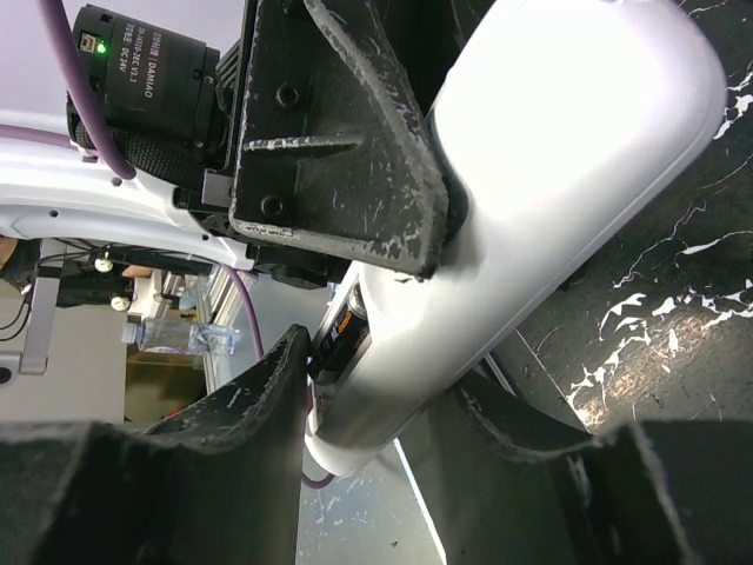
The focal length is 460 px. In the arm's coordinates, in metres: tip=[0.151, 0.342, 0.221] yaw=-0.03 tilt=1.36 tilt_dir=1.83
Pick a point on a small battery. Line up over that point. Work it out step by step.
Small battery: pixel (346, 334)
Spot straight below the gripper: (664, 392)
Gap right in the picture ≈ 0.027 m (measured parallel to the ground, though from here the point appears left of the landing spot)
Gap up in the picture ≈ -0.005 m (measured parallel to the ground, though from here the point appears above the landing spot)
Picture right, in the arm's axes = (cos(yaw), sin(yaw)) = (cos(-0.03), sin(-0.03)) = (1.000, -0.030)
Picture up, in the arm's axes = (-sin(yaw), cos(yaw)) = (0.030, 1.000)
Move = gap right × picture right + gap up × picture up = 0.027 × (1.000, -0.030) + (-0.005) × (0.030, 1.000) = (0.027, -0.006) m
Goal = tip + move = (0.151, 0.342) + (0.027, -0.006) = (0.178, 0.336) m
Length of the move = √(0.027² + (-0.006)²) = 0.028 m
Lined up already (within 0.02 m)? 0.028 ≥ 0.02, so no
